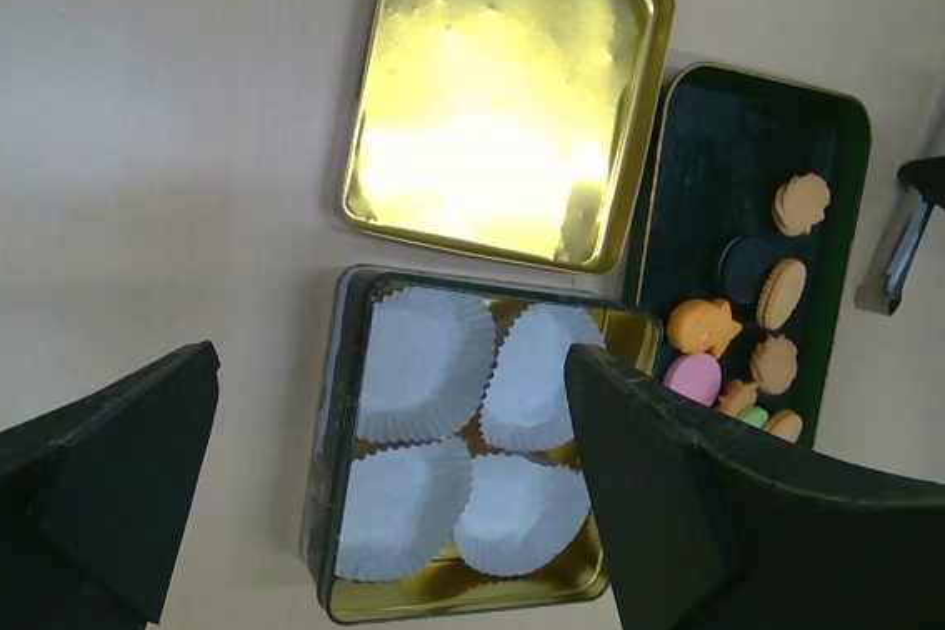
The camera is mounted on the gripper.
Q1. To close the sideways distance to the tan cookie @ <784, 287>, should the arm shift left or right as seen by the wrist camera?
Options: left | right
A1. right

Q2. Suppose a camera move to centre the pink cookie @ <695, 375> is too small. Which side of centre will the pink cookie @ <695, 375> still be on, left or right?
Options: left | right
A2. right

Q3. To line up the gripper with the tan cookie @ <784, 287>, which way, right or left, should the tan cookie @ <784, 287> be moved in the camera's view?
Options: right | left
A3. left

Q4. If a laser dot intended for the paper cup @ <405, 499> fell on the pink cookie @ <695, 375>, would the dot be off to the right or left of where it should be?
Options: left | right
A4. right

